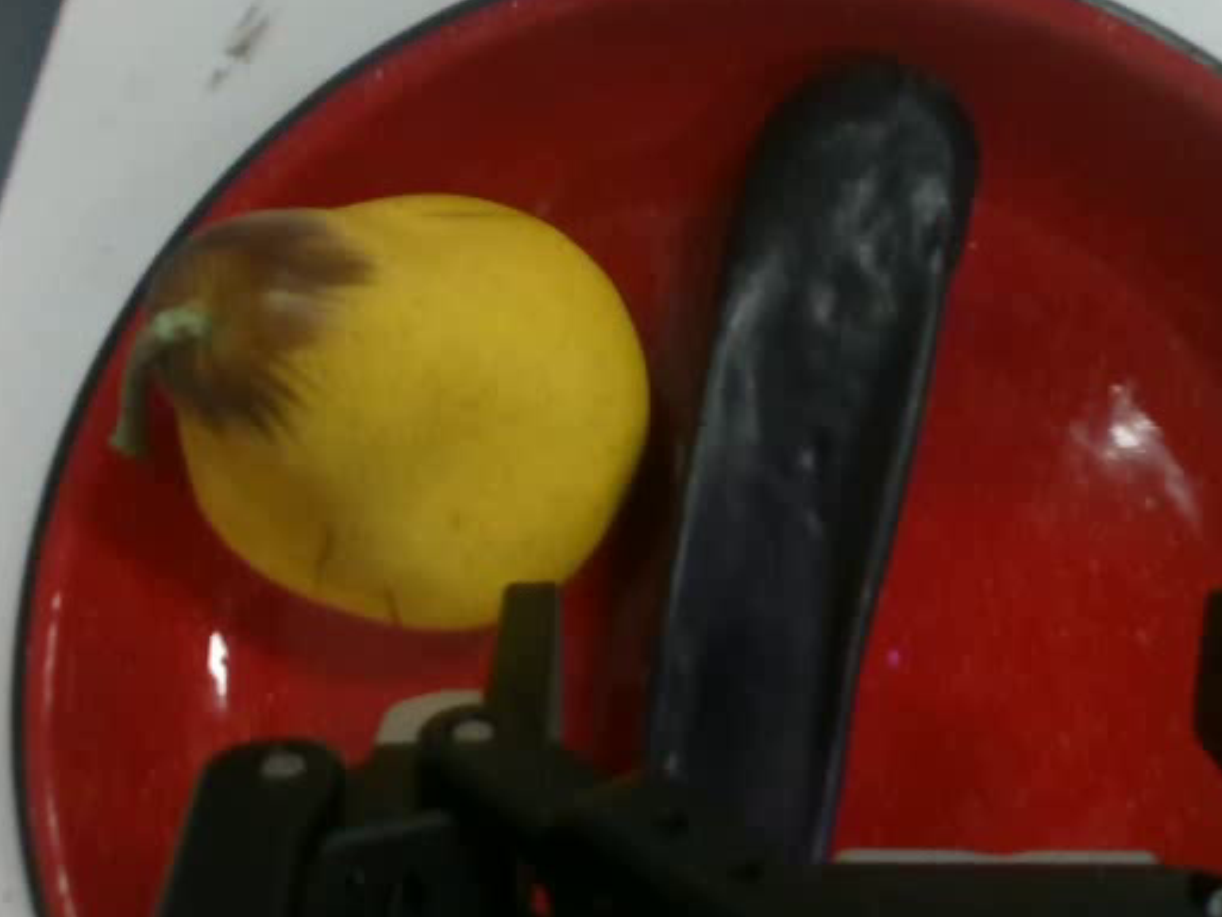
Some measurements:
| distance the yellow pear at (401, 379) to the red plate at (1158, 429) | 13.7 cm. |
| gripper opening for the yellow pear | 8.2 cm. |
| less depth (the red plate vs the yellow pear) | The yellow pear. |
